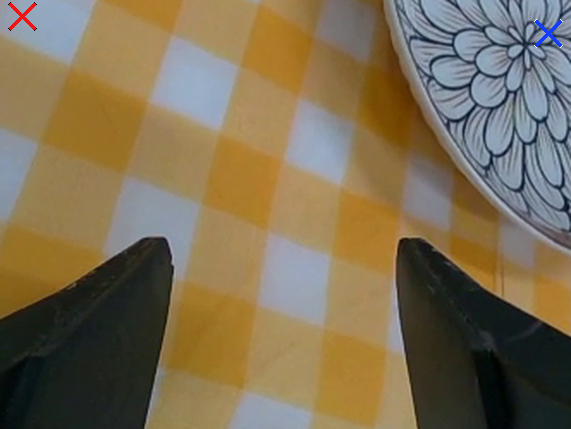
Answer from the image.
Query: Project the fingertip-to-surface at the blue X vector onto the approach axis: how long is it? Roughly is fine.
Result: About 17 cm.
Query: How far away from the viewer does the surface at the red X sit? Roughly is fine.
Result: About 19 cm.
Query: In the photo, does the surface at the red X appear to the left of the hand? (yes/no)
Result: Yes.
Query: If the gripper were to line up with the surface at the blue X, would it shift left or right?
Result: Right.
